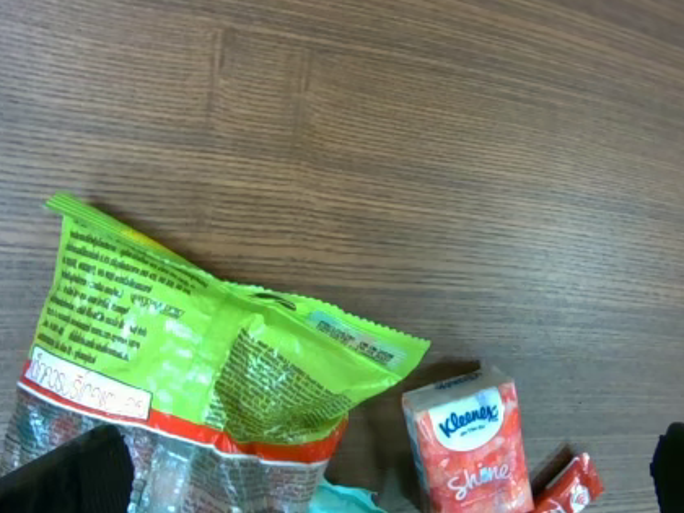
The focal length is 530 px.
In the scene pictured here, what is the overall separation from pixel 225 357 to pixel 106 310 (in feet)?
0.15

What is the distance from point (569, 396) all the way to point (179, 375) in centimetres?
21.5

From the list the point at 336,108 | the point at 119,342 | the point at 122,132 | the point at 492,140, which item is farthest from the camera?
the point at 492,140

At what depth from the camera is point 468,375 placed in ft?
0.86

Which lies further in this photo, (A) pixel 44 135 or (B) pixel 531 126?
(B) pixel 531 126

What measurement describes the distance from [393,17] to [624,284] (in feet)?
0.64

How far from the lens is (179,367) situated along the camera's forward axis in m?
0.19

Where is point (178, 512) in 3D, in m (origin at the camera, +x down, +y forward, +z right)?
(0.091, 0.191, -0.058)

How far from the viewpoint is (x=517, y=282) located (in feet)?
0.89

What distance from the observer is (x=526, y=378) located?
0.28m

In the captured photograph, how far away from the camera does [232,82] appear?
0.738 ft

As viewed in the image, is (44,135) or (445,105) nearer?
(44,135)

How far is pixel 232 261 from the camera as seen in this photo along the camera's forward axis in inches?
9.11

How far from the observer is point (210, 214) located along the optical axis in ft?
0.75

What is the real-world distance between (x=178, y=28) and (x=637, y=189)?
251mm

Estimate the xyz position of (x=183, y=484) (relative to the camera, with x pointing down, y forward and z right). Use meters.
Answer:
(0.081, 0.191, -0.056)

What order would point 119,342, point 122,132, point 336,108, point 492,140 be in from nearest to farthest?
1. point 119,342
2. point 122,132
3. point 336,108
4. point 492,140

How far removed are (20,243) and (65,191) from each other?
25 millimetres

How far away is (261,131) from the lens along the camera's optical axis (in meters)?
0.23

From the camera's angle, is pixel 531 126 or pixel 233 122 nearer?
pixel 233 122

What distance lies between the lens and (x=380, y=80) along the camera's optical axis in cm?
24.2

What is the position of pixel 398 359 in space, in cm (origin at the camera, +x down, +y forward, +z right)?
(4.0, 20.3, 2.2)

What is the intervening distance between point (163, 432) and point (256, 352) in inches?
1.63
